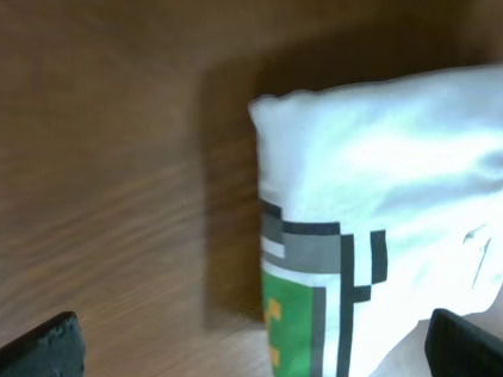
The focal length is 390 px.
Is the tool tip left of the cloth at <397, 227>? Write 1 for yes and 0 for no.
1
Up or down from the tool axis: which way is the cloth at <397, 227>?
The gripper should go down.
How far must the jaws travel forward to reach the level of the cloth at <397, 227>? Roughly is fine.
11 centimetres from the fingertips.
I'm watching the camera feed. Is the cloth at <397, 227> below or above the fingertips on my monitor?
In the image, the cloth at <397, 227> is above the fingertips.
